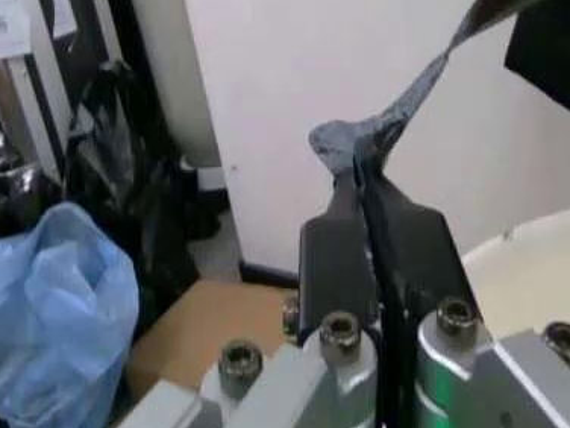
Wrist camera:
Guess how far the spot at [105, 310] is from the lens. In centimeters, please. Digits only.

66.6

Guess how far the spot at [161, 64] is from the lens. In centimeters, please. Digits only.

120.1

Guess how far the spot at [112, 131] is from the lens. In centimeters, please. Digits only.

105.9

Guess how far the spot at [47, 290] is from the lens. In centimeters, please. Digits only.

66.6

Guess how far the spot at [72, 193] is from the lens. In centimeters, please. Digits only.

106.0

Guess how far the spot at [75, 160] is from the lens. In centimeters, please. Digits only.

105.9

